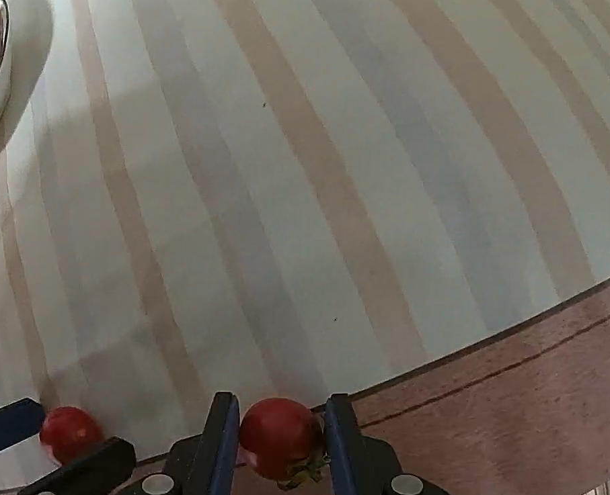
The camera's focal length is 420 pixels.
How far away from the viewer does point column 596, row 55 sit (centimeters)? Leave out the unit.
12.5
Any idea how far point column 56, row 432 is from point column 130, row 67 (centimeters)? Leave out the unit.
17.0
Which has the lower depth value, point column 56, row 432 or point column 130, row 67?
point column 56, row 432
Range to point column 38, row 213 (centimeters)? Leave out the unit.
18.0
